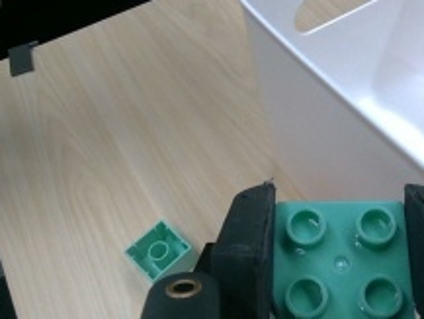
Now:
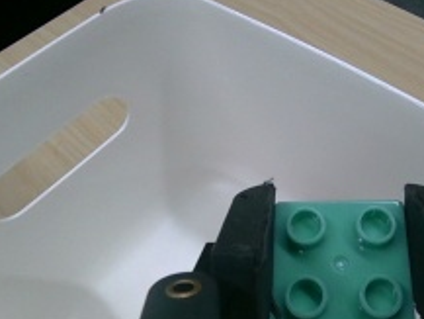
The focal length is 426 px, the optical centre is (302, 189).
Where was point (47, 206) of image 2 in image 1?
[319, 38]
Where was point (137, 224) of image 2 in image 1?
[350, 91]
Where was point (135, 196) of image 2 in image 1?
[359, 65]
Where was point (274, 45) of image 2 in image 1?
out of view
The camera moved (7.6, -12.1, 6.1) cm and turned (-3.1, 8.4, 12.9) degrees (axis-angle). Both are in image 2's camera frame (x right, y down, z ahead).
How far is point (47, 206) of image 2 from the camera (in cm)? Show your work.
Match in image 1: (319, 38)
Lens distortion: small
Corrected for the turn = (319, 38) rotated by (3.1, -8.4, -12.9) degrees = (219, 17)
Parallax in y = 17 - 206 = -189 px
Pixels from centre = 17 - 189 = -172 px
Depth = (focal length * move down - pixels from centre * move ahead) / parallax = (426 * (-12.1) - (-172) * 6.1) / (-189) = (-5154.6 - (-1049.2)) / (-189) = -4105.4 / (-189) = 21.7 cm
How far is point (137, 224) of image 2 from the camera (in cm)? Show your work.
Match in image 1: (350, 91)
Lens distortion: small
Corrected for the turn = (350, 91) rotated by (3.1, -8.4, -12.9) degrees = (262, 65)
Parallax in y = 65 - 224 = -159 px
Pixels from centre = 65 - 189 = -124 px
Depth = (focal length * move down - pixels from centre * move ahead) / parallax = (426 * (-12.1) - (-124) * 6.1) / (-159) = (-5154.6 - (-756.4)) / (-159) = -4398.2 / (-159) = 27.7 cm
